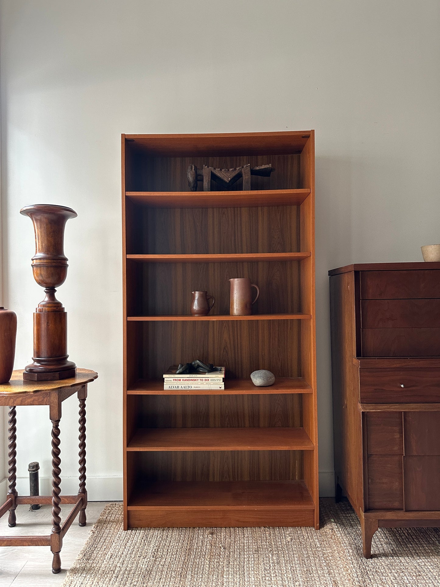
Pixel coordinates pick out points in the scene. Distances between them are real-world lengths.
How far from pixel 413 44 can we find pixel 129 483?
8.87 ft

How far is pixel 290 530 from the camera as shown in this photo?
1.86 metres

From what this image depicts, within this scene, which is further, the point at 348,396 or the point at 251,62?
the point at 251,62

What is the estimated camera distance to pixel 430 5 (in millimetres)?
2188

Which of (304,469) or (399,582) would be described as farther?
(304,469)

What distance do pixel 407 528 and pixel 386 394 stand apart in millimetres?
747

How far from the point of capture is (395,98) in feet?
7.22

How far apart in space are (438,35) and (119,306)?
2.27m

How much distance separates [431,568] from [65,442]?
71.3 inches

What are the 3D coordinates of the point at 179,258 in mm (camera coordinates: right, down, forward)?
(-187, -163, 1870)

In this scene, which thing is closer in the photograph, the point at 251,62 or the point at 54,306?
the point at 54,306

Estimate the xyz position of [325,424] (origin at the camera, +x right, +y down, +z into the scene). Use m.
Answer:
(0.57, 0.71, 2.19)

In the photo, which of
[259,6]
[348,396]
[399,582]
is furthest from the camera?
[259,6]

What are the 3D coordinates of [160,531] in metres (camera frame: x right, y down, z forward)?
(-0.28, 1.10, 1.87)

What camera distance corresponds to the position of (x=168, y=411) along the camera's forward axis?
2191mm

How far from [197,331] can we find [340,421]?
0.86 meters

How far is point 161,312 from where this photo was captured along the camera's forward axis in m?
2.19

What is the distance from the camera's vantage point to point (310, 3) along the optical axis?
2.19 m

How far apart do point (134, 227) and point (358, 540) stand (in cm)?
179

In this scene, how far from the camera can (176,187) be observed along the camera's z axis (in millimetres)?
2199

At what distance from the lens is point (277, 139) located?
1.93 metres

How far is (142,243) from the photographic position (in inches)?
86.6

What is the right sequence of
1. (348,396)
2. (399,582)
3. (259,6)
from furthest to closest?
(259,6), (348,396), (399,582)
